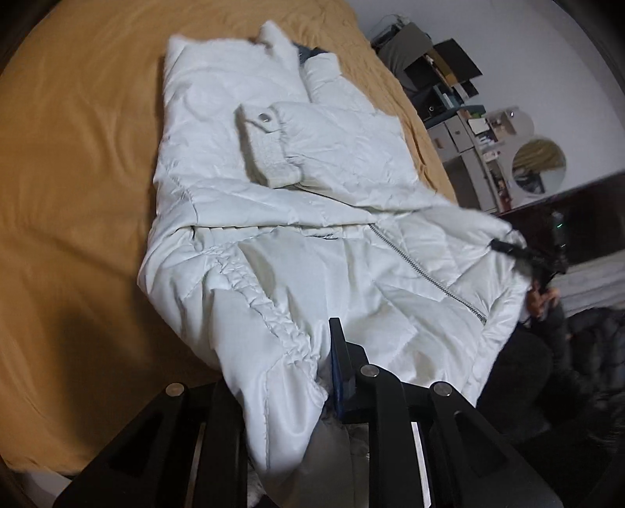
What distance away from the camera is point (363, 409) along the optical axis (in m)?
0.063

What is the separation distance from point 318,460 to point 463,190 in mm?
2047

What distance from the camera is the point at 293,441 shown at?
60mm

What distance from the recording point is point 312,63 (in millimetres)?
362

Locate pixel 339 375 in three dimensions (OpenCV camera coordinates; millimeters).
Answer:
(11, 39, 77)

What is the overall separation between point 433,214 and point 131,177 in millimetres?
368

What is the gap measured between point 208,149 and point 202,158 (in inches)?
0.61

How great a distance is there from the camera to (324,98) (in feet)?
1.124

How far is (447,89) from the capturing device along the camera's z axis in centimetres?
141.2

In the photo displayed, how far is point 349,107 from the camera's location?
1.204 ft

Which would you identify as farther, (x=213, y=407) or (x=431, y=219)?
(x=431, y=219)

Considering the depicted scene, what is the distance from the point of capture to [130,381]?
0.138m

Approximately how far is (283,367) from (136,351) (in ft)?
0.503

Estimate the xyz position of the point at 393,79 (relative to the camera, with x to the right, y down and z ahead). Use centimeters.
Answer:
(42.4, -90.5, 89.1)

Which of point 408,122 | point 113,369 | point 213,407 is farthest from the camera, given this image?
point 408,122

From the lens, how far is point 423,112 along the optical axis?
1.642m

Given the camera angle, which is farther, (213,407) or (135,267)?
(135,267)

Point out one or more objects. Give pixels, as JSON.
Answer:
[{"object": "cuff", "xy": [265, 148]}, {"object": "white puffer jacket", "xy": [297, 203]}, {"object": "mustard bedspread", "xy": [78, 164]}, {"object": "round mirror", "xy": [539, 164]}]
